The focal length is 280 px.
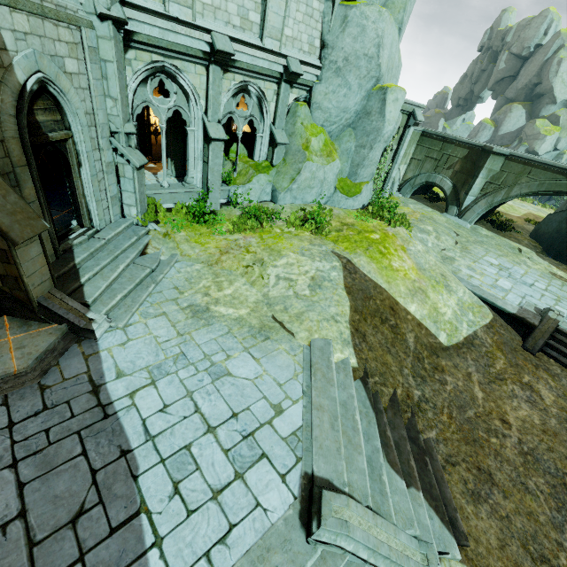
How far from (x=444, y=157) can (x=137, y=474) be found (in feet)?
79.2

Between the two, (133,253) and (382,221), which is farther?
(382,221)

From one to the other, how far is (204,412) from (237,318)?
2834 millimetres

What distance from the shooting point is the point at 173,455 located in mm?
4871

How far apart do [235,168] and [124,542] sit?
12349mm

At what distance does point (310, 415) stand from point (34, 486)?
461 centimetres

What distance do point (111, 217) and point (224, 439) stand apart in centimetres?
794

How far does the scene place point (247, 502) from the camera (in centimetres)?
455

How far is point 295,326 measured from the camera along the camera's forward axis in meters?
8.04

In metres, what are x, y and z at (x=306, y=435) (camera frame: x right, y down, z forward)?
(0.45, 3.01, 5.61)

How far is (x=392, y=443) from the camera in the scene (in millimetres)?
6289

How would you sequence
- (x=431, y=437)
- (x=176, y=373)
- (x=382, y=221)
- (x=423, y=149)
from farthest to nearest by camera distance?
(x=423, y=149) > (x=382, y=221) > (x=431, y=437) > (x=176, y=373)

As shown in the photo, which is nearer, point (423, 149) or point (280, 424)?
point (280, 424)

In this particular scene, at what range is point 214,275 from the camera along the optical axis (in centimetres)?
940

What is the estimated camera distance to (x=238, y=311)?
8.18 metres

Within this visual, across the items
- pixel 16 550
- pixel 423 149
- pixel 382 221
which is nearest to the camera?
pixel 16 550

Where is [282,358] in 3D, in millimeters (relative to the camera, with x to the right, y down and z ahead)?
(-33, 1872, 7090)

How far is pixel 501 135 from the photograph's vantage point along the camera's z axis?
41.5 meters

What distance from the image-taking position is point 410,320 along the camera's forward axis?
9.92 m

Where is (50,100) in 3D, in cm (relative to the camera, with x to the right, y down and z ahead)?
(-527, -415, 643)

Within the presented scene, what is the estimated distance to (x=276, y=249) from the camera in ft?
34.7

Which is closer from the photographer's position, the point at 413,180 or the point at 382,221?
the point at 382,221

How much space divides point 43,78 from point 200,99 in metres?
5.00
